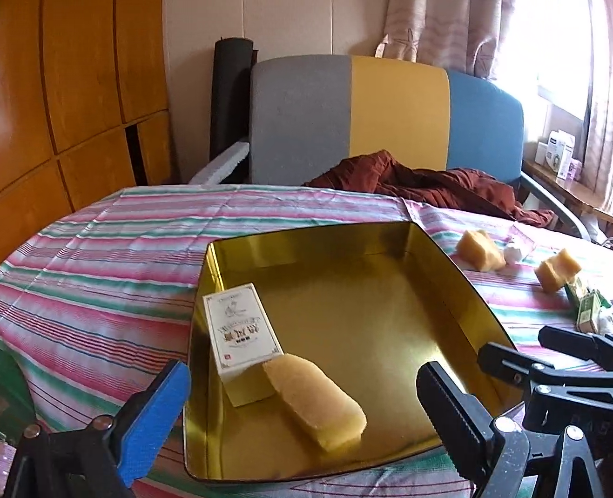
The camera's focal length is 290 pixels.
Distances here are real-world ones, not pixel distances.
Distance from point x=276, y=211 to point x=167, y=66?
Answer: The distance from point x=167, y=66 to point x=276, y=211 is 1219 mm.
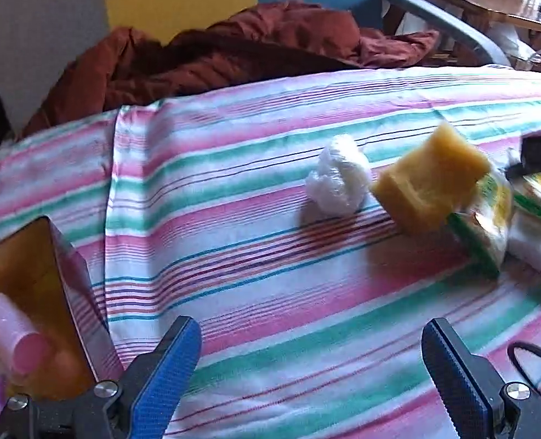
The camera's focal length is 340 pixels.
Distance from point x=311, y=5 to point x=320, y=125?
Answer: The distance from point x=320, y=125 to point x=311, y=5 is 326 mm.
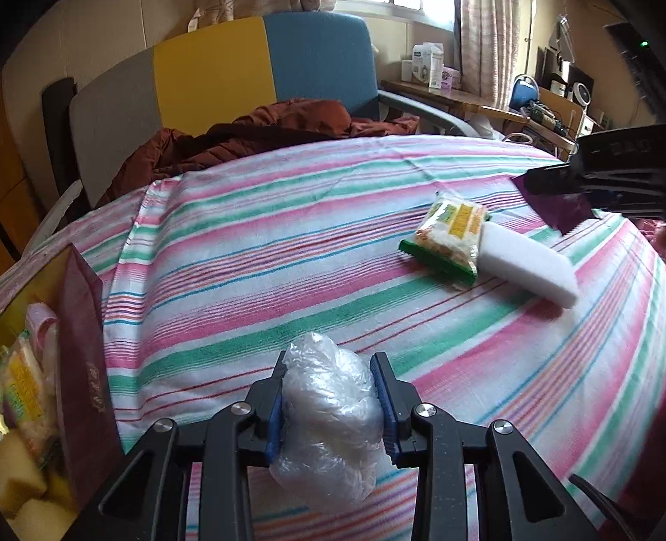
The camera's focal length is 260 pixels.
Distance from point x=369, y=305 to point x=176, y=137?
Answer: The distance from point x=176, y=137 to point x=369, y=305 is 533 mm.
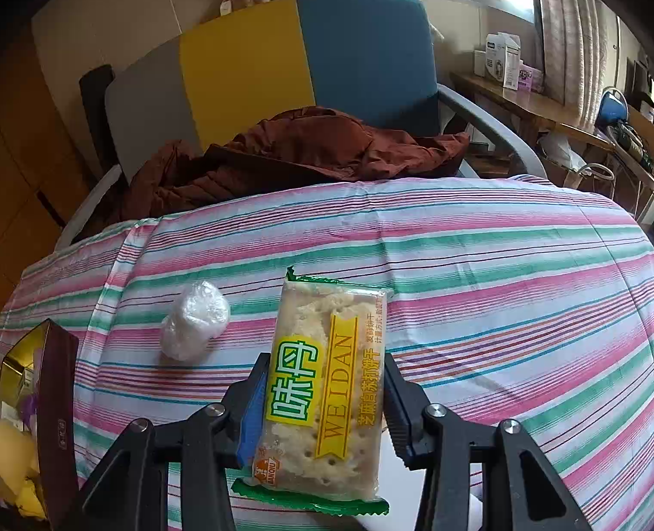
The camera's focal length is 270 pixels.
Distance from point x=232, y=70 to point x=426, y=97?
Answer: The distance from point x=426, y=97 to point x=232, y=70 is 569 mm.
